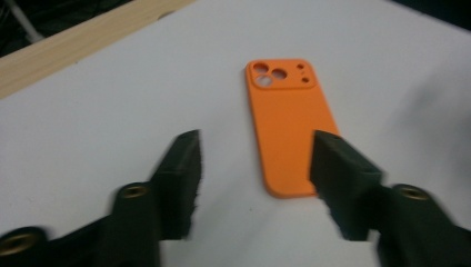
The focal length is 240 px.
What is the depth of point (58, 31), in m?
1.344
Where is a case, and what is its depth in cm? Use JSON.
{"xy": [289, 121], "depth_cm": 22.0}
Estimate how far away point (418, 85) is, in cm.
26.9
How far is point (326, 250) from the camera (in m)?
0.173
